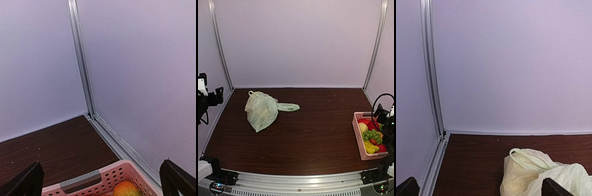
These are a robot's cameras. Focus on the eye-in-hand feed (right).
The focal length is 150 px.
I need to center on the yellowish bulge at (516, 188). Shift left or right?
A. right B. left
A.
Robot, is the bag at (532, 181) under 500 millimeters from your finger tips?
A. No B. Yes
B.
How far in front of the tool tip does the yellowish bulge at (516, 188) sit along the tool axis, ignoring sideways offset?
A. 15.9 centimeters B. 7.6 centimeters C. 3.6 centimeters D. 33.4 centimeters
A.
